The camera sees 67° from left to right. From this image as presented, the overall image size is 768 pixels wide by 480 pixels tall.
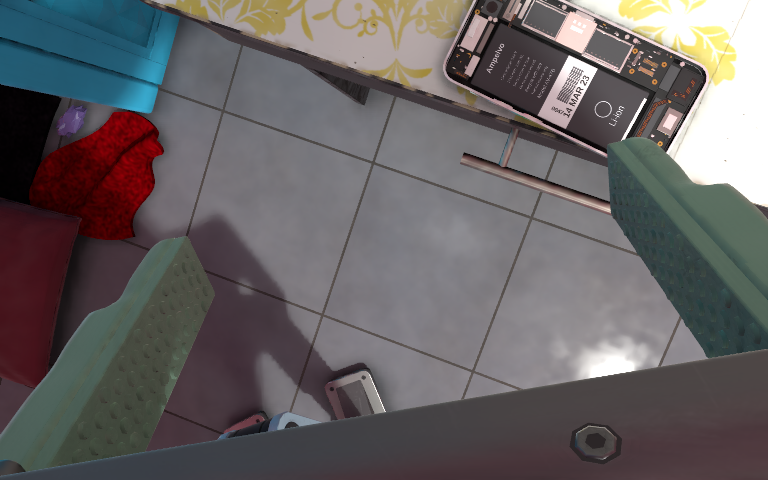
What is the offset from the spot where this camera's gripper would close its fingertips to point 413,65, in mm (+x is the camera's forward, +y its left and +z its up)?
(199, -15, 101)

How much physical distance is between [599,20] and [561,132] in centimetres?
6.5

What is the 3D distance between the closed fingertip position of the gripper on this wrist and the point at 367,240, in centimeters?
92.8

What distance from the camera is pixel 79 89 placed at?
2.918ft

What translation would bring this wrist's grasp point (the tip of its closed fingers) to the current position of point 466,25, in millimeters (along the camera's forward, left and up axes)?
(191, -46, 122)

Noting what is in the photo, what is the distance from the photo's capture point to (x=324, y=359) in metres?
1.12

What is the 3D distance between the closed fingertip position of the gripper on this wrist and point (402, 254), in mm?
922

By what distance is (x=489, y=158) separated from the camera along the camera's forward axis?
1.03m

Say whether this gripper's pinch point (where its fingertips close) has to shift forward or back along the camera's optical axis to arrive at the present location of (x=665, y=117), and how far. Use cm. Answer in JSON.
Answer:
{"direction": "forward", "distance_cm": 17.8}

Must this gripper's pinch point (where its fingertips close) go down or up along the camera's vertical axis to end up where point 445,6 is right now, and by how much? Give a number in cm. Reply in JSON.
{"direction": "up", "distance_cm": 13.4}

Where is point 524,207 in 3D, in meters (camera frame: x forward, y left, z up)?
(1.035, -0.249, 0.058)

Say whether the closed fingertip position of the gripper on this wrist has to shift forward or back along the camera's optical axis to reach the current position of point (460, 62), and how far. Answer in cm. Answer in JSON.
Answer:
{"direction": "forward", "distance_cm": 19.1}

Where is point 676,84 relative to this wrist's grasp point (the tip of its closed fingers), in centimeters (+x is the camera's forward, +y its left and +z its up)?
(17.6, -16.1, 8.3)

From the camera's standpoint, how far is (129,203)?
112.9 centimetres

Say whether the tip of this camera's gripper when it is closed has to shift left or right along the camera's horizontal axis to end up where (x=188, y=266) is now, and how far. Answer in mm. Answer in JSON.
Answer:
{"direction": "left", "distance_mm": 53}

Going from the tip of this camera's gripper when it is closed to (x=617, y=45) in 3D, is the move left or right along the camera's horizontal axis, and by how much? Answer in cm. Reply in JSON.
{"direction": "right", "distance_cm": 12.9}

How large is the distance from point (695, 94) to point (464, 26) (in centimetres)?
13.7

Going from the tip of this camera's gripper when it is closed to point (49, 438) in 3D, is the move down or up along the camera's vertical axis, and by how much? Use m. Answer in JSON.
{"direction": "down", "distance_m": 0.037}

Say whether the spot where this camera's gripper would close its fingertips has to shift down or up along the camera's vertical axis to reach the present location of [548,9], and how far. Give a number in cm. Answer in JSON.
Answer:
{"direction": "up", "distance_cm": 12.7}

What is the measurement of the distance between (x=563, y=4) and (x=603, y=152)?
0.09 metres
